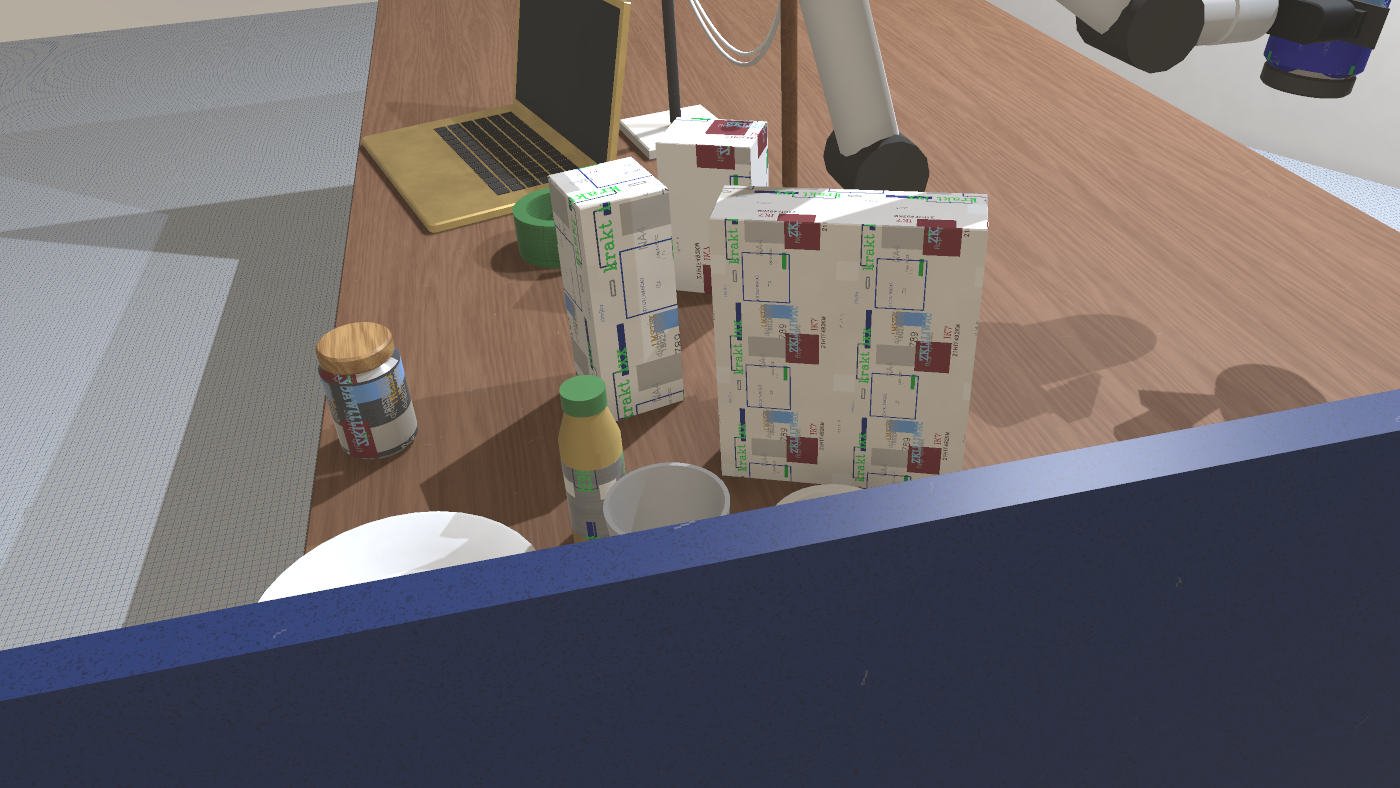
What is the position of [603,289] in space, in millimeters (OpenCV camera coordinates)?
(-73, -79, 802)

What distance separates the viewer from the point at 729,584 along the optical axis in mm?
321

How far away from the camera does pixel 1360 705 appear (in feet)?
1.44

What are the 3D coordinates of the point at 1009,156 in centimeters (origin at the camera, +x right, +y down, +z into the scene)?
(37.4, -28.7, 127.9)

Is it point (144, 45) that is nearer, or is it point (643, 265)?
point (643, 265)

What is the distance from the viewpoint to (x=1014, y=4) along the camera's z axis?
339.9 cm

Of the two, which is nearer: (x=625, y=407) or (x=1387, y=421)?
(x=1387, y=421)

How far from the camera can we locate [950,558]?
1.100 ft

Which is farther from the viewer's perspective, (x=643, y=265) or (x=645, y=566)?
(x=643, y=265)

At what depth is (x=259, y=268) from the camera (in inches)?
105.11

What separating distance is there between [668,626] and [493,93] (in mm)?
1390

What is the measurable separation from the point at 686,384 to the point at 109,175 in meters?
3.03

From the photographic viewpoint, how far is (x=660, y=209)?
0.79 meters

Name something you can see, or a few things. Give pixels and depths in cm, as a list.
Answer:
- box [845, 331]: 71.1 cm

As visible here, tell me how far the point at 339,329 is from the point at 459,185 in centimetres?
48.4

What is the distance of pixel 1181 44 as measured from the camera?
71.6cm

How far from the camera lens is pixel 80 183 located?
10.538 ft

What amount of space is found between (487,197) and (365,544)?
0.60m
